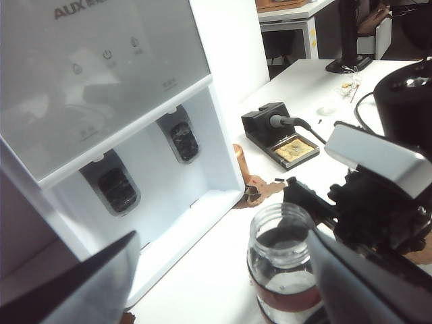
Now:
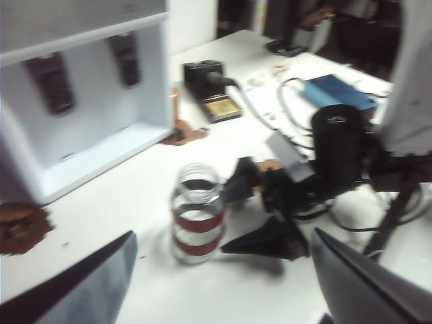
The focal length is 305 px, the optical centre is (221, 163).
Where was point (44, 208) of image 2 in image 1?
[131, 310]
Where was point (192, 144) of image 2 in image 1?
[269, 200]
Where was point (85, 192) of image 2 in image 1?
[167, 283]
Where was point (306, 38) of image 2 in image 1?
[369, 45]
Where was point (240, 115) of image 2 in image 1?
[316, 154]
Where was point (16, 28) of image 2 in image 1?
[59, 143]
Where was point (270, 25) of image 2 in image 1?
[323, 47]
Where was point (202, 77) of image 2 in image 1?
[264, 123]
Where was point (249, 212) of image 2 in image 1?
hidden
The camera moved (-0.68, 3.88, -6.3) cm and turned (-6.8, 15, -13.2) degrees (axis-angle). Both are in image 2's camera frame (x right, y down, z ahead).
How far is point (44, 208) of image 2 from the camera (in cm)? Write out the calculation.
Match in image 1: (131, 310)
Lens distortion: small
Corrected for the turn = (131, 310) rotated by (6.8, -15, 13.2) degrees = (11, 248)
Shift in y = 248 - 208 = 40 px
Pixels from centre = 248 - 163 = 85 px
Depth = (focal length · move down - pixels from centre · move ahead) / shift = (305 · 3.88 - 85 · (-6.3)) / 40 = (1183.4 - (-535.5)) / 40 = 1718.9 / 40 = 43.0 cm
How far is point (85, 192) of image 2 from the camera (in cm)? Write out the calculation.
Match in image 1: (167, 283)
Lens distortion: small
Corrected for the turn = (167, 283) rotated by (6.8, -15, 13.2) degrees = (59, 227)
Shift in y = 227 - 192 = 35 px
Pixels from centre = 227 - 163 = 64 px
Depth = (focal length · move down - pixels from centre · move ahead) / shift = (305 · 3.88 - 64 · (-6.3)) / 35 = (1183.4 - (-403.2)) / 35 = 1586.6 / 35 = 45.3 cm
